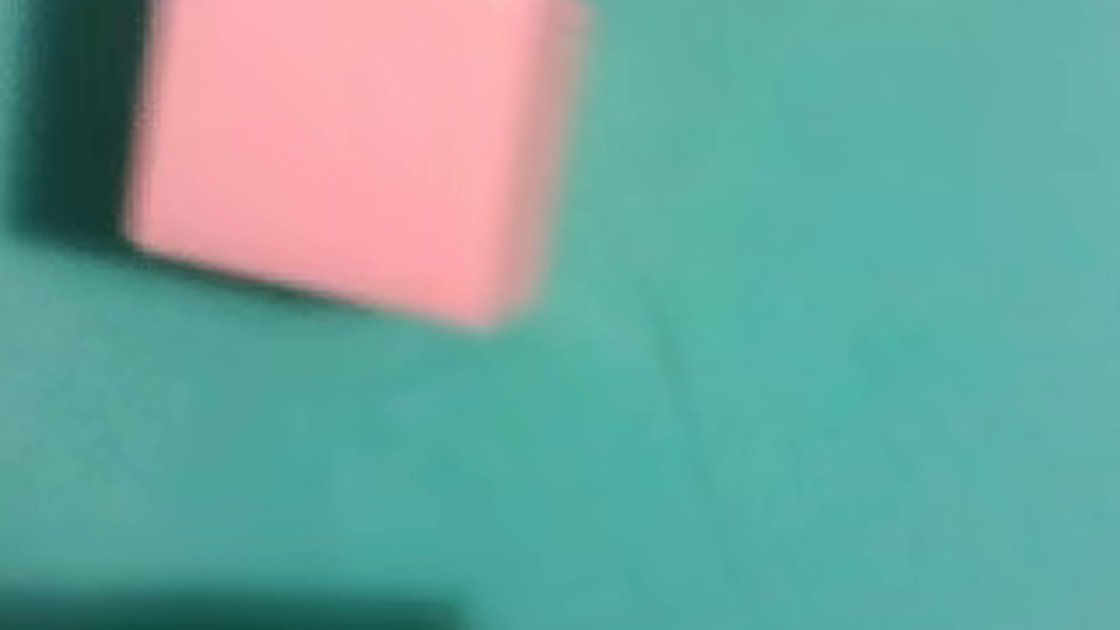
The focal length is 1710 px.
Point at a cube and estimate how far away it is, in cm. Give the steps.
Location: (355, 85)
Edges: (146, 71), (558, 153)
Size in the image = √((558 − 146)² + (153 − 71)²) = 420 px
True size ≈ 3.7 cm
Distance from the camera = focal length × true size ÷ size in the image = 1710 × 3.7 ÷ 420 = 15.1 cm
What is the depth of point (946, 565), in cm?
16.9
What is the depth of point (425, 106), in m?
0.141
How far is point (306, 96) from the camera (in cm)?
14.1
